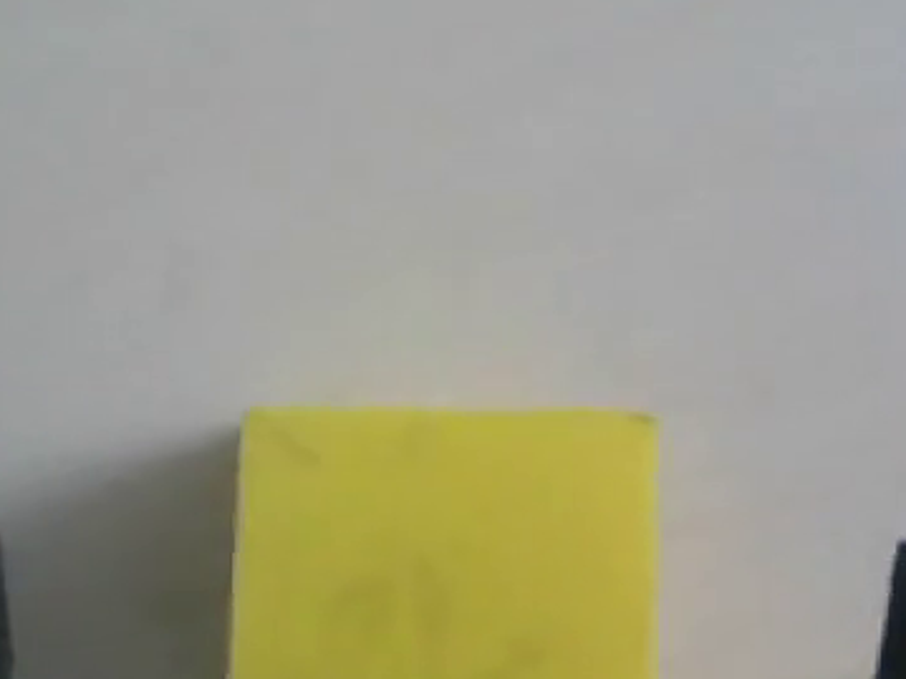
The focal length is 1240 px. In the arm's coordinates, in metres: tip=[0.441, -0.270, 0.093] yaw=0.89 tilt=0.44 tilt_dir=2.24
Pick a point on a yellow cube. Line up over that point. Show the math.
Yellow cube: pixel (442, 677)
Going straight down, the gripper lands at: (418, 549)
Offset right in the picture ≈ 0.003 m
Offset up in the picture ≈ -0.018 m
Picture right, in the arm's axes = (cos(yaw), sin(yaw)) = (cos(0.89), sin(0.89)) = (0.629, 0.777)
Picture up, in the arm's axes = (-sin(yaw), cos(yaw)) = (-0.777, 0.629)
Move = offset right × picture right + offset up × picture up = 0.003 × (0.629, 0.777) + (-0.018) × (-0.777, 0.629) = (0.016, -0.009) m
Target = tip + move = (0.441, -0.270) + (0.016, -0.009) = (0.457, -0.279) m
Distance to move = √(0.016² + (-0.009)²) = 0.018 m
Lined up already (within 0.02 m)? 0.018 < 0.02, so yes
